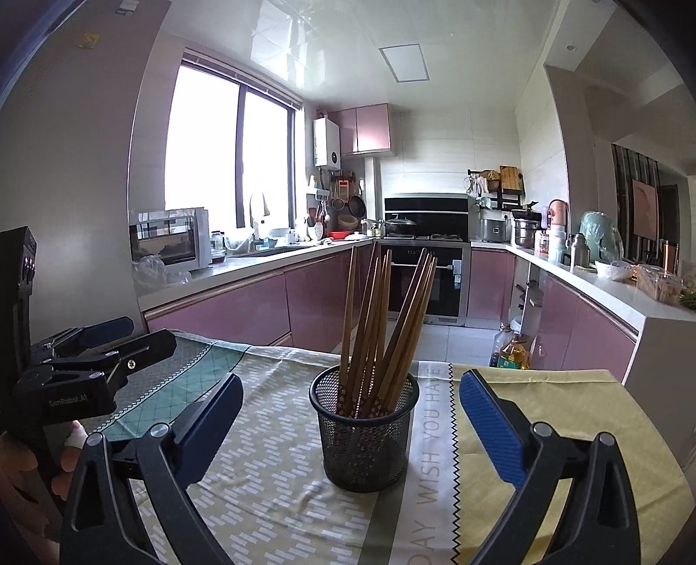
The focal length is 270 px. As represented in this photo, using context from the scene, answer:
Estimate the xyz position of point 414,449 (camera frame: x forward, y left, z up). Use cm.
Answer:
(24.4, -6.8, -15.6)

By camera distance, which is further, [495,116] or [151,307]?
[495,116]

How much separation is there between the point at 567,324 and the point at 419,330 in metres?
0.94

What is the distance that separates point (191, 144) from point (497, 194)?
106.68 inches

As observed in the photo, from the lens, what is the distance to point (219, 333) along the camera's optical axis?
86.6cm

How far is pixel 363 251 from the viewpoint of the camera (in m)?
2.27

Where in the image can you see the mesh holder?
[363,427]

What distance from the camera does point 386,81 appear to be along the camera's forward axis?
1.76 m

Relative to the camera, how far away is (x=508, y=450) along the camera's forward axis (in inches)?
2.60

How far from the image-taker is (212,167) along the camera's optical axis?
143.5 centimetres

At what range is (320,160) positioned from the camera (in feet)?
7.66

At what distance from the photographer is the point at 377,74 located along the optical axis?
1647 millimetres

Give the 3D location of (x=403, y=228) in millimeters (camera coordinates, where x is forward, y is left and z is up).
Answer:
(2488, -515, 702)

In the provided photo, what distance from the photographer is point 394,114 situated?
2.44m

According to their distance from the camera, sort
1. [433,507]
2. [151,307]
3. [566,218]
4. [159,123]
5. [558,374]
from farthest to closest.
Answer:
[566,218]
[159,123]
[151,307]
[558,374]
[433,507]

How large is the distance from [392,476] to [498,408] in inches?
6.65

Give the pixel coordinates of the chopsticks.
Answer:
[383, 321]

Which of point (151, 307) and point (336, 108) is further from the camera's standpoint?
point (336, 108)

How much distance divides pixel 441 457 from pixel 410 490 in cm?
5.3
